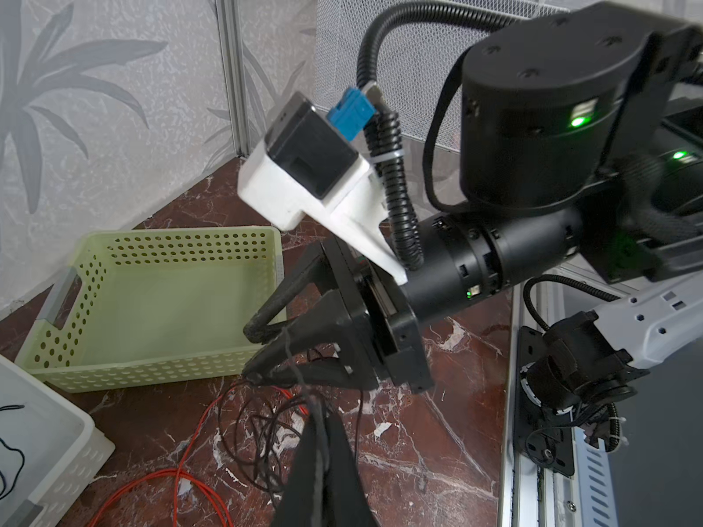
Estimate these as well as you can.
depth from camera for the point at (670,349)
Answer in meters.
0.329 m
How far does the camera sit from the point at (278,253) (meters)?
0.452 m
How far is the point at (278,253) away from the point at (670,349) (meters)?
0.462 m
